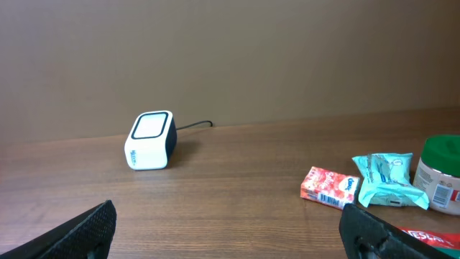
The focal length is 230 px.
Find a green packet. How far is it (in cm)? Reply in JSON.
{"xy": [387, 189], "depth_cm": 30.4}
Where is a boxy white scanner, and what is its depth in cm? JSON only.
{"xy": [152, 137], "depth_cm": 48.4}
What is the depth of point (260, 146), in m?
0.520
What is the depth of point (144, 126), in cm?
51.2
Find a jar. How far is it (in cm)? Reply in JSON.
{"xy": [436, 180], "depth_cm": 29.0}
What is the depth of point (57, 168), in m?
0.554
